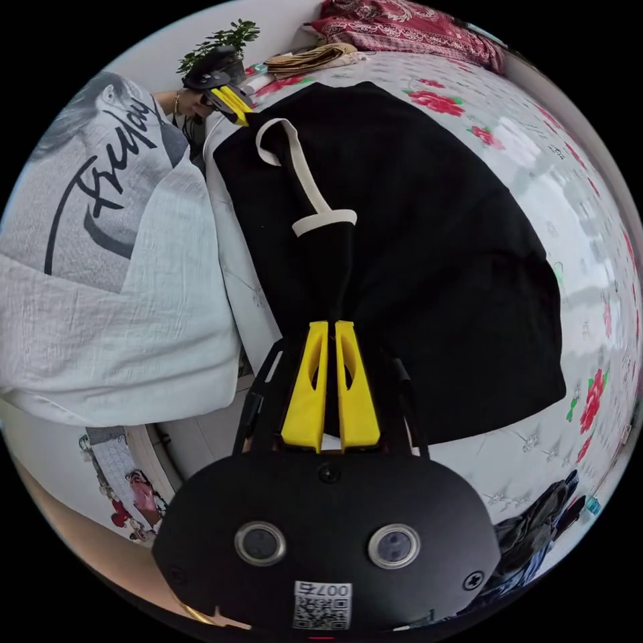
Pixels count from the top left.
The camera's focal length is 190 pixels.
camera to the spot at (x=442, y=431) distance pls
It's 145 millimeters away.
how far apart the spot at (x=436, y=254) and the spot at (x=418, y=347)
Around 85 millimeters, point to point.
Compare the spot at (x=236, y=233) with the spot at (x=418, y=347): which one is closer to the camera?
The spot at (x=418, y=347) is nearer.
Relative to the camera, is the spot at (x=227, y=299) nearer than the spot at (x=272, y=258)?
no
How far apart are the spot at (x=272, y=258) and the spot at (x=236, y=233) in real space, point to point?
roughly 66 millimeters
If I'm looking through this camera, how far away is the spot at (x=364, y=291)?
Roughly 154 millimeters.
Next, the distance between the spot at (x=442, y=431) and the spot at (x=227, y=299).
Approximately 264 millimeters.
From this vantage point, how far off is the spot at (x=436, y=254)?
Roughly 141 millimeters.
